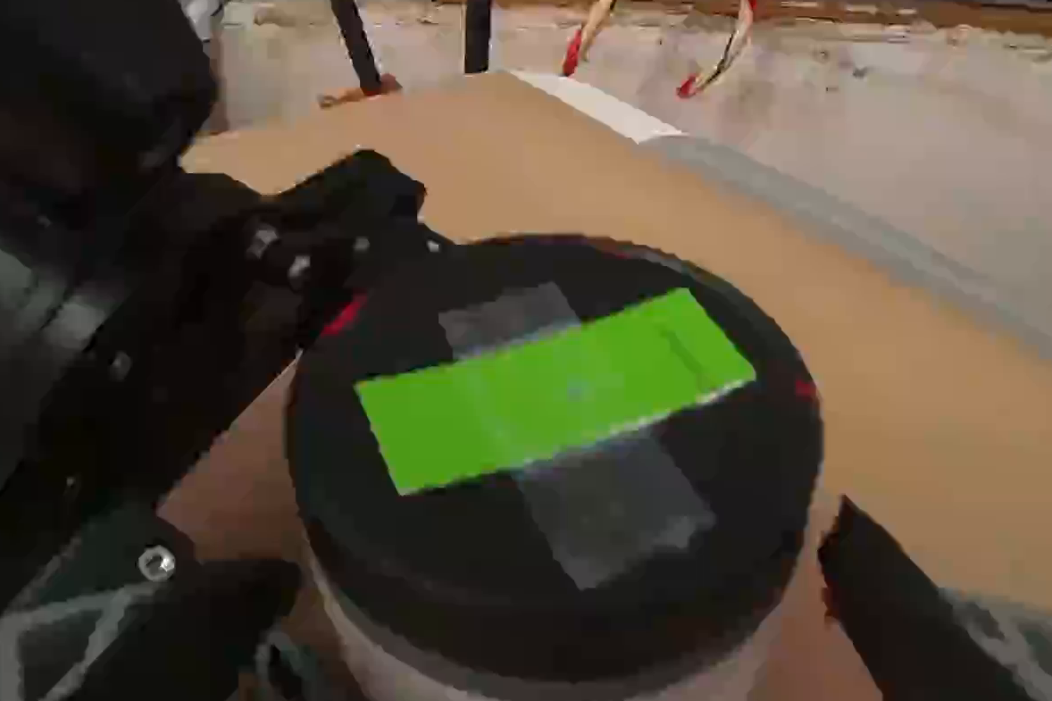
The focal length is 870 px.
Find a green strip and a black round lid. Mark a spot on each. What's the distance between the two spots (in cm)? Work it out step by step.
Green strip: at (579, 387), depth ≈ 11.8 cm
Black round lid: at (452, 571), depth ≈ 9.8 cm
Difference across the image ≈ 2.5 cm
Depth difference = 11.8 - 9.8 = 2.0 cm
Distance = √(difference across the image² + depth difference²) = √(2.5² + 2.0²) = 3.2 cm
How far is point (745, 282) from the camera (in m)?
0.28
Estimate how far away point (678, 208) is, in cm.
32.5
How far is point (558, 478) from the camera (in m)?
0.11
